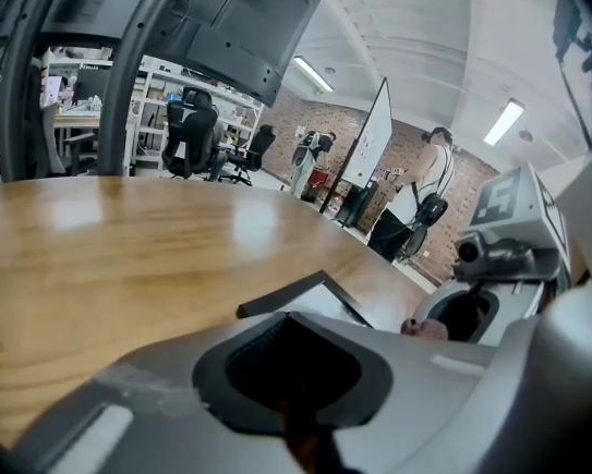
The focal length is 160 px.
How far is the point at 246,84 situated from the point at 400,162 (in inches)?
127.79

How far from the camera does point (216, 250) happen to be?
0.17 metres

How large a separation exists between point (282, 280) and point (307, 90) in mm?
4506

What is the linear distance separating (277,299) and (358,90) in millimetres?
4057

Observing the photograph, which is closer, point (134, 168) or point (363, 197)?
point (134, 168)

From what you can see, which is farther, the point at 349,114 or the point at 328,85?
the point at 349,114

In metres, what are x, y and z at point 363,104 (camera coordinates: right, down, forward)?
(1.460, -2.717, 2.732)

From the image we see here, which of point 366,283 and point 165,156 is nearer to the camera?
point 366,283

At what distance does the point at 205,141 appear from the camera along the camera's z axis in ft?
4.24

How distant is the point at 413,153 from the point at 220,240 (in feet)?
11.71

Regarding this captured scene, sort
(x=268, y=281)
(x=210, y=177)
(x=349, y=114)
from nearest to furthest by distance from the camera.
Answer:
(x=268, y=281), (x=210, y=177), (x=349, y=114)

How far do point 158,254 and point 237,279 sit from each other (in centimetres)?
7.9

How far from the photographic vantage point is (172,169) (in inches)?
52.18

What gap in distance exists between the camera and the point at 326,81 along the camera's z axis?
7.885 feet

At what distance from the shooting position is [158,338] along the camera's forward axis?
0.07 m

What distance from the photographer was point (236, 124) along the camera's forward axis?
7.799ft

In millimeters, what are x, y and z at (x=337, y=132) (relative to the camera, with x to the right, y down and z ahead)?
(933, -2244, 3157)

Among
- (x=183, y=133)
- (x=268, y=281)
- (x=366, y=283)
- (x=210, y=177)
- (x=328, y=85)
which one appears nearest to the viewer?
(x=268, y=281)

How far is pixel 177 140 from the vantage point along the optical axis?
47.45 inches

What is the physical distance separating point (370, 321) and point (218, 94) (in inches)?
129.23

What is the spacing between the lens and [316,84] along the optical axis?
2.80 m

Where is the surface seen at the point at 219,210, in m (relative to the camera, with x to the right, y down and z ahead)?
(-0.119, -0.041, 0.239)

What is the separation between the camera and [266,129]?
2.30 m
